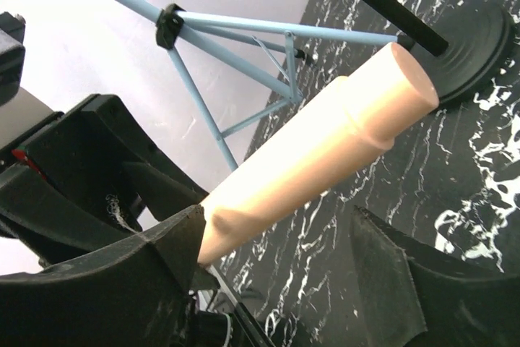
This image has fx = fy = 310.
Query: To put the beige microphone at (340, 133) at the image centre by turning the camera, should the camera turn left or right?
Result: right
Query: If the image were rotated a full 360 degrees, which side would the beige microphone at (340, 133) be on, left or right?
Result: right
